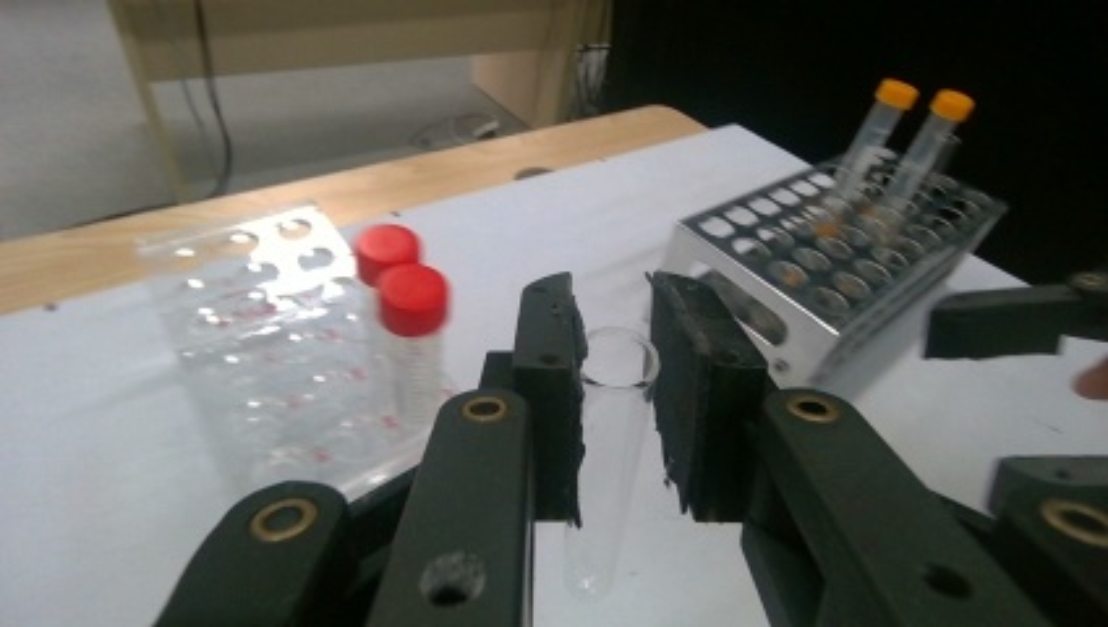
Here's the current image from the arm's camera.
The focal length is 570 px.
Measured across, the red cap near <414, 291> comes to 0.018 m.
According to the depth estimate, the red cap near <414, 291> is 0.160 m from the camera.
